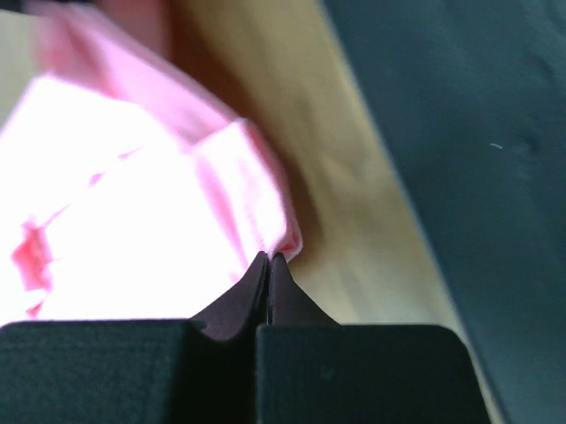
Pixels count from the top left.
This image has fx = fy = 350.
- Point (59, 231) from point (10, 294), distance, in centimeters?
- ~21.0 cm
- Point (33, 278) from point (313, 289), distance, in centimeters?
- ~34.5 cm
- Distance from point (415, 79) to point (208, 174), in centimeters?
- ~10.0 cm
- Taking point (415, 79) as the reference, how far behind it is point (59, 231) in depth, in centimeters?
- ~22.2 cm
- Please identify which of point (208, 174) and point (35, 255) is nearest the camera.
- point (208, 174)
